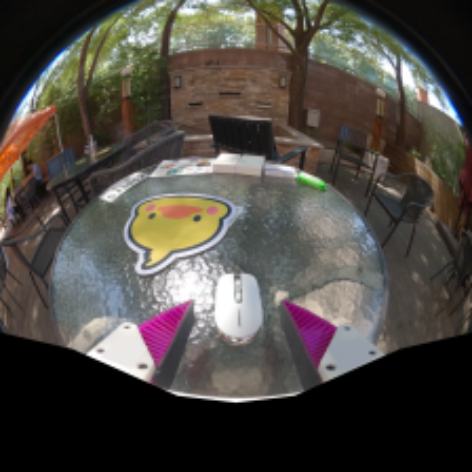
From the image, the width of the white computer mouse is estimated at 5 cm.
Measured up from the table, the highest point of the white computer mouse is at 2 cm.
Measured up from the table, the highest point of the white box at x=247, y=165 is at 3 cm.
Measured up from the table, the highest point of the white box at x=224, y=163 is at 3 cm.
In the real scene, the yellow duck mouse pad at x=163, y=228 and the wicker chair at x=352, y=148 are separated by 436 cm, point to point.
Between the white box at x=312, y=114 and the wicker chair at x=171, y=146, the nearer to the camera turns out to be the wicker chair.
